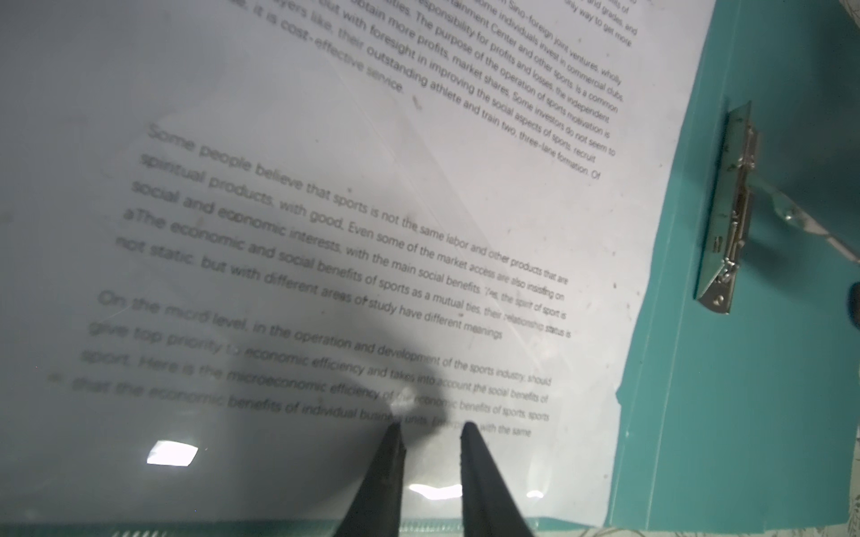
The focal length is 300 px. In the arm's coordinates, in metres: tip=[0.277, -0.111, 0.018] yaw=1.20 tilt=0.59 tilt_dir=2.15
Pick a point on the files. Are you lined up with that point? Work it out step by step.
Files: pixel (419, 186)
Spot straight below the gripper: (417, 428)
Gap right in the picture ≈ -0.001 m
Gap up in the picture ≈ 0.077 m
Picture right, in the arm's axes = (cos(yaw), sin(yaw)) = (cos(1.20), sin(1.20)) = (0.362, 0.932)
Picture up, in the arm's axes = (-sin(yaw), cos(yaw)) = (-0.932, 0.362)
Move = gap right · picture right + gap up · picture up = -0.001 · (0.362, 0.932) + 0.077 · (-0.932, 0.362) = (-0.072, 0.027) m
New position = tip + move = (0.277, -0.111) + (-0.072, 0.027) = (0.205, -0.084) m
Distance to move = √((-0.072)² + 0.027²) = 0.077 m
Lined up (within 0.02 m)? 0.077 ≥ 0.02, so no
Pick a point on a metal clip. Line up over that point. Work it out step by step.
Metal clip: pixel (728, 218)
Spot straight below the gripper: (417, 428)
Gap right in the picture ≈ 0.163 m
Gap up in the picture ≈ 0.075 m
Picture right, in the arm's axes = (cos(yaw), sin(yaw)) = (cos(1.20), sin(1.20)) = (0.362, 0.932)
Picture up, in the arm's axes = (-sin(yaw), cos(yaw)) = (-0.932, 0.362)
Move = gap right · picture right + gap up · picture up = 0.163 · (0.362, 0.932) + 0.075 · (-0.932, 0.362) = (-0.011, 0.179) m
New position = tip + move = (0.277, -0.111) + (-0.011, 0.179) = (0.266, 0.068) m
Distance to move = √((-0.011)² + 0.179²) = 0.179 m
Already lined up (within 0.02 m)? 0.179 ≥ 0.02, so no
